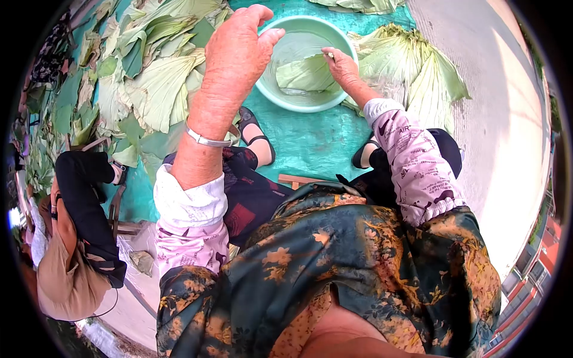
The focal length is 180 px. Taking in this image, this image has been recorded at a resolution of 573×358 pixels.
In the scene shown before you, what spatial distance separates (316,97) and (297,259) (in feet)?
1.714

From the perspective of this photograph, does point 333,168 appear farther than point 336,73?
Yes

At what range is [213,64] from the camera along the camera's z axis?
0.451 feet

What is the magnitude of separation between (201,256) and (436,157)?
0.356m

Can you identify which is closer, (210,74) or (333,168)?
(210,74)

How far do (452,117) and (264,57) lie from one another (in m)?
1.056

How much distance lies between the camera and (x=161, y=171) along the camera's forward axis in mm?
177

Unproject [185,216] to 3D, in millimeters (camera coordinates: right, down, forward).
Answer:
(-115, 44, 182)

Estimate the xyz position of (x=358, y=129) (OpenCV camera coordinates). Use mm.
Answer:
(276, -188, 657)

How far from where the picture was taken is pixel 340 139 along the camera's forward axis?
2.169 feet

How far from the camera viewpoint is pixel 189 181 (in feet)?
0.592

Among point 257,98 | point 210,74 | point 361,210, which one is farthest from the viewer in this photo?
point 257,98

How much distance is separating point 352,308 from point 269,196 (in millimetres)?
275

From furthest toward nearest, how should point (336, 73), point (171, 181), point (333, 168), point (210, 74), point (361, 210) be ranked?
point (333, 168)
point (336, 73)
point (361, 210)
point (171, 181)
point (210, 74)

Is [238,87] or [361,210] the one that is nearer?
[238,87]

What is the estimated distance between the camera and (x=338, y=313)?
141mm

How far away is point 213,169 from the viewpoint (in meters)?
0.198

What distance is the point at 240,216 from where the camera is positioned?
32.8 cm

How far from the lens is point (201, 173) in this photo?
0.182 metres

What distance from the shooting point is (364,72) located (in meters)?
0.512

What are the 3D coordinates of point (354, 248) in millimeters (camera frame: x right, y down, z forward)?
(86, 90, 211)

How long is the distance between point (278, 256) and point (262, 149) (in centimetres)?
40.8

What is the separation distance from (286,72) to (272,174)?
14.51 inches
